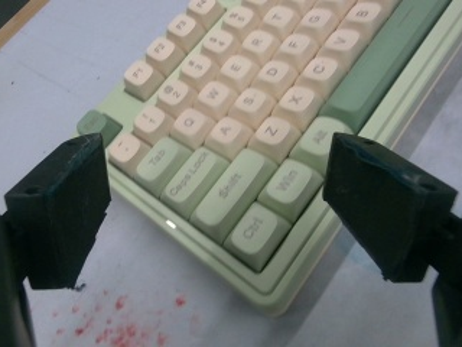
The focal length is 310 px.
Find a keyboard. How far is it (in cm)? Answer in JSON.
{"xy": [264, 75], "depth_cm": 15.0}
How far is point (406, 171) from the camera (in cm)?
7.6
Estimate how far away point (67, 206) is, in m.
0.079
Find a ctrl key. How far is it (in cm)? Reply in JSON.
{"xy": [259, 233], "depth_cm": 11.7}
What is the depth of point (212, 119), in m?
0.153
